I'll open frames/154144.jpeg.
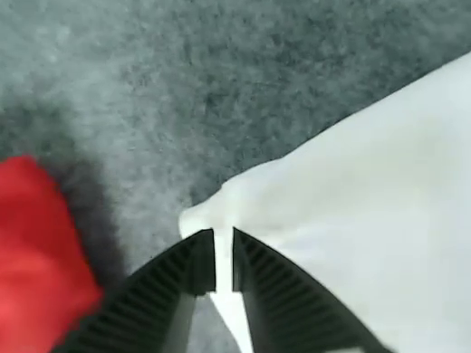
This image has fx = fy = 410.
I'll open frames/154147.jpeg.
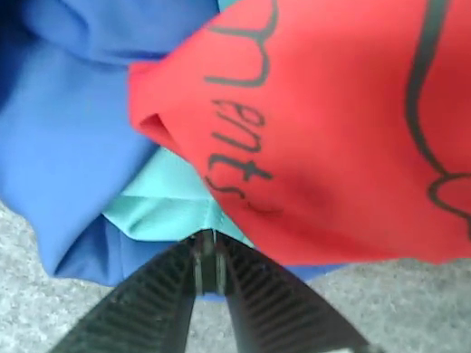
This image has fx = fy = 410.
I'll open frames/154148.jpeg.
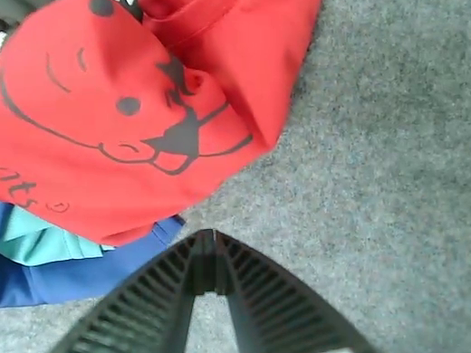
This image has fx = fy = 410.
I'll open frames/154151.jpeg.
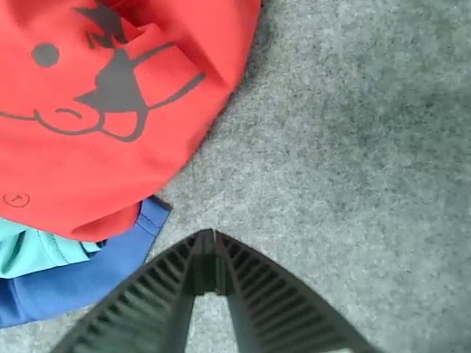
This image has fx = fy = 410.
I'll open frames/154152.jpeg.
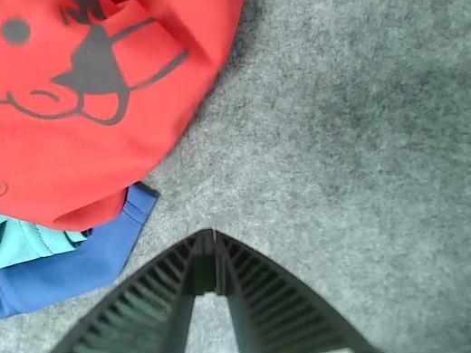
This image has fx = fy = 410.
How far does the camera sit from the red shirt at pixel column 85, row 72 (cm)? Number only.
15.3
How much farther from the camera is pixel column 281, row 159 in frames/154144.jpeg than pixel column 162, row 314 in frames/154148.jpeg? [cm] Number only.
5.2
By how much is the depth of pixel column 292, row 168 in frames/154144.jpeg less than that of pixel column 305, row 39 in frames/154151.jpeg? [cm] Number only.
7.0
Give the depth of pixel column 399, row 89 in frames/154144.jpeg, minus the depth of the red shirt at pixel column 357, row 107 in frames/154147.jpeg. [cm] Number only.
5.6
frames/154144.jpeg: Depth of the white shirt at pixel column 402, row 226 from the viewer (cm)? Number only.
14.5
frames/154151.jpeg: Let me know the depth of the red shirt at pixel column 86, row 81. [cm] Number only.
15.8
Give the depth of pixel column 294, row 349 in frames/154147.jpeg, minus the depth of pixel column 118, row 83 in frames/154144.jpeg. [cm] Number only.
-6.1
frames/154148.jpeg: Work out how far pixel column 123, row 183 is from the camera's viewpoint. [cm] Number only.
21.3
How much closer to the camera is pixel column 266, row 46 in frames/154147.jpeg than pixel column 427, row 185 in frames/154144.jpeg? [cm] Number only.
7.2
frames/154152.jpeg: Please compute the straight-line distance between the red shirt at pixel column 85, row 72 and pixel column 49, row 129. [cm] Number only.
3.4
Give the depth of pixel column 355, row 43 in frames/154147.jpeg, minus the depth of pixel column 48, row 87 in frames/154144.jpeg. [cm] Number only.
-7.7
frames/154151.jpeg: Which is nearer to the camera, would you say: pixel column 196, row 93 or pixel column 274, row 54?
pixel column 196, row 93
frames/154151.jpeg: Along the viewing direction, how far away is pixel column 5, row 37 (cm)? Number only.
14.9
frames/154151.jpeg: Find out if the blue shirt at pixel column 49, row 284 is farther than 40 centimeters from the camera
no
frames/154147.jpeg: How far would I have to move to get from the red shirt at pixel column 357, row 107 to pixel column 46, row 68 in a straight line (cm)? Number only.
9.5
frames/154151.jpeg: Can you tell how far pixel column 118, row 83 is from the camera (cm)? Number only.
16.0
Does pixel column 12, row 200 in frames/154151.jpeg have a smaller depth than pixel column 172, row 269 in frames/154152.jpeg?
no
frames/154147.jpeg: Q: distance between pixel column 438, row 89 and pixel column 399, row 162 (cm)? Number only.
2.3
